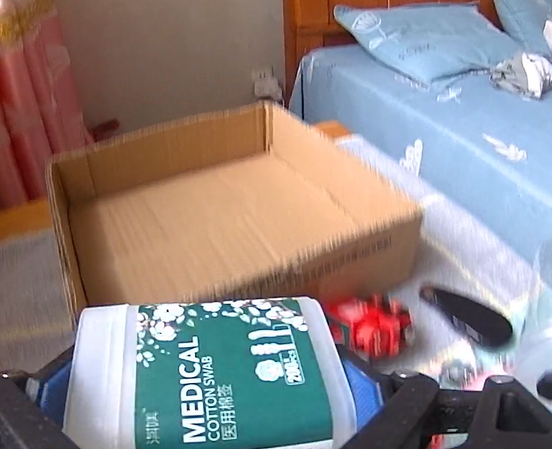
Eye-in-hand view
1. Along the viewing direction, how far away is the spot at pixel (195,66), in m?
Depth: 1.381m.
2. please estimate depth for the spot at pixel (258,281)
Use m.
Approximately 0.257m.
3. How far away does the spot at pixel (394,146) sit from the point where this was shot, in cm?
I'd say 103.3cm.
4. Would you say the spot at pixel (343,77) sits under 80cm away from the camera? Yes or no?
no
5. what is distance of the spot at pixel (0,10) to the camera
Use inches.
19.3in from the camera.
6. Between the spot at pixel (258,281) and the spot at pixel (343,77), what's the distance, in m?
About 1.009m, straight-line.
